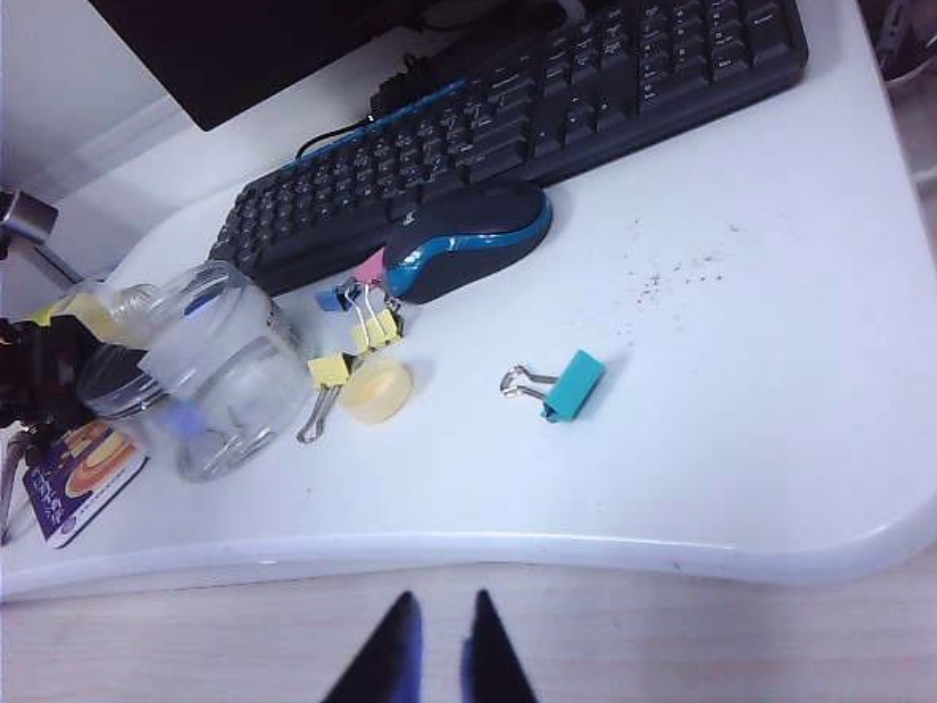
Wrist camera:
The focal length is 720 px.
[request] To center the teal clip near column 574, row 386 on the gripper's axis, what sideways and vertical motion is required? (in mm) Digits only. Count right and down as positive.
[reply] 27, 77
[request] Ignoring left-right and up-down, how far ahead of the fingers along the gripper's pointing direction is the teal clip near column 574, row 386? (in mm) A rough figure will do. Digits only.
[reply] 150
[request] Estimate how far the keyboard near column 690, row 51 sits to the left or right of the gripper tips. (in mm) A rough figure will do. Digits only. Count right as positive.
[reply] 92
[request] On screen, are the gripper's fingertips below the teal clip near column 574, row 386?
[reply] yes
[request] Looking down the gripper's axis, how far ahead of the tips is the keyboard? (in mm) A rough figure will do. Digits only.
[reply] 333
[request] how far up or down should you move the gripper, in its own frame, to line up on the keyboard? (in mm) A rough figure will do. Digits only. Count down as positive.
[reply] -4
